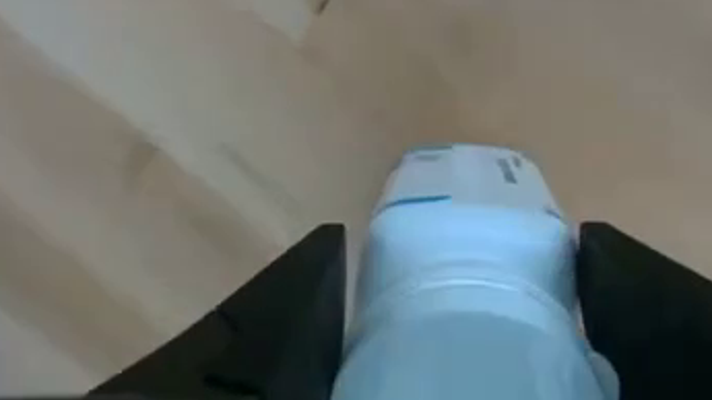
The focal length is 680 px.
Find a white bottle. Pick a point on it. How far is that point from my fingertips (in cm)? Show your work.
Where the fingertips would meet: at (479, 265), depth ≈ 10.9 cm
White bottle: at (475, 384), depth ≈ 8.5 cm
Forward = object depth - fingertip depth = 8.5 - 10.9 = -2.4 cm
Right of the fingertips ≈ -0.3 cm
Down from the fingertips ≈ 1.1 cm
Total distance = sqrt(forward^2 + right^2 + down^2) = sqrt((-2.4)^2 + (-0.3)^2 + 1.1^2) = 2.7 cm
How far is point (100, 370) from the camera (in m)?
0.211
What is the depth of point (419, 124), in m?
0.174
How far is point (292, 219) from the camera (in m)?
0.187
